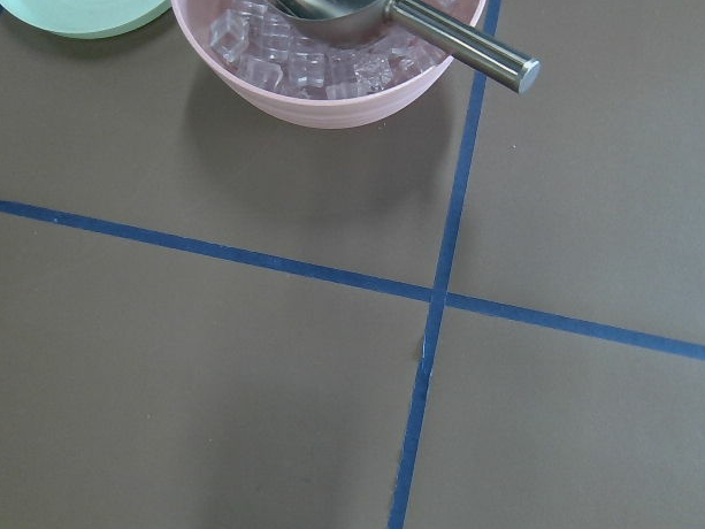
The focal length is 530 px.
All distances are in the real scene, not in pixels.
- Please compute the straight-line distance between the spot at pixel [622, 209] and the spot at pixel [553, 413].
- Estimated: 15.6cm.
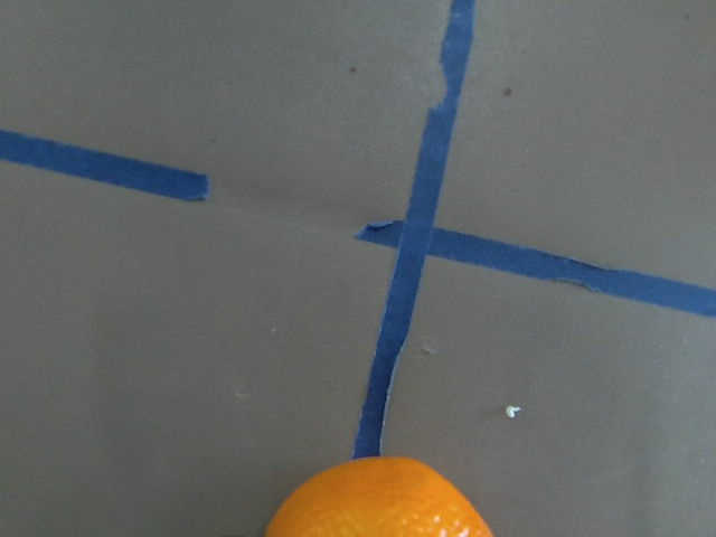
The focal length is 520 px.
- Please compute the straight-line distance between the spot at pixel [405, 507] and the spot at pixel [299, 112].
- Estimated: 12.7cm.
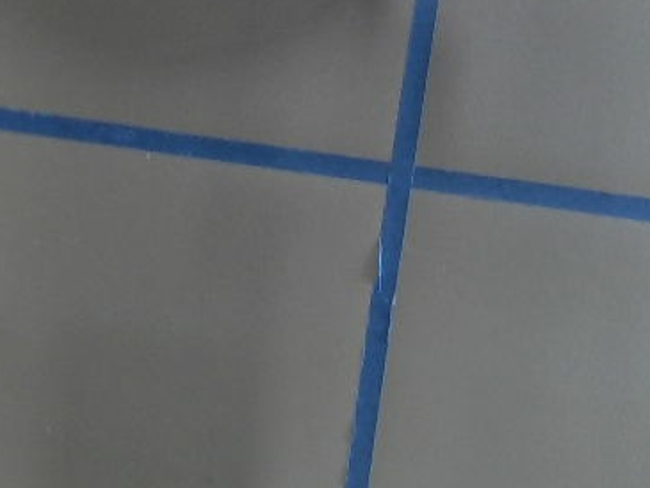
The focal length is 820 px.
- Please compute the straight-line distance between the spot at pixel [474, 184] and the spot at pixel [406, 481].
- Estimated: 12.9cm.
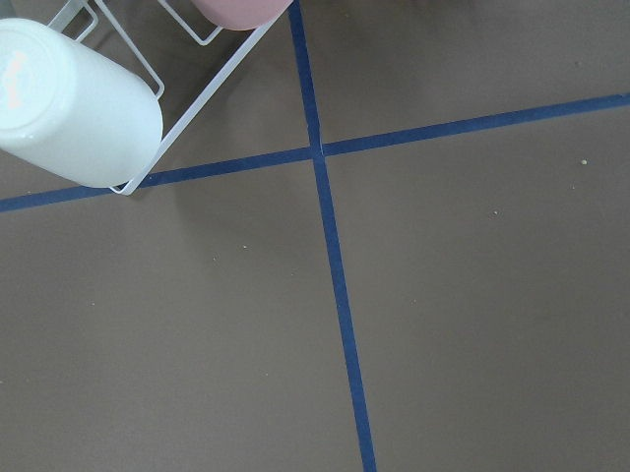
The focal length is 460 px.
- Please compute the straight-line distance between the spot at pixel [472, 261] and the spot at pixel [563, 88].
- Estimated: 14.9cm.
